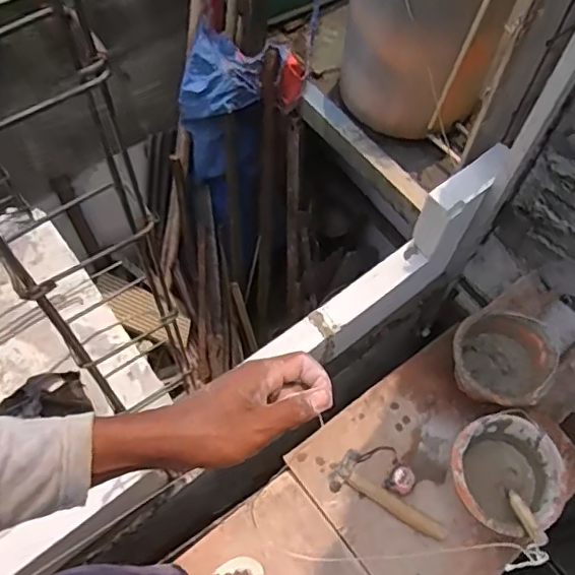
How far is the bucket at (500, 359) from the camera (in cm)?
151.5
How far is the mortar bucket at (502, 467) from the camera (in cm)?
135.8
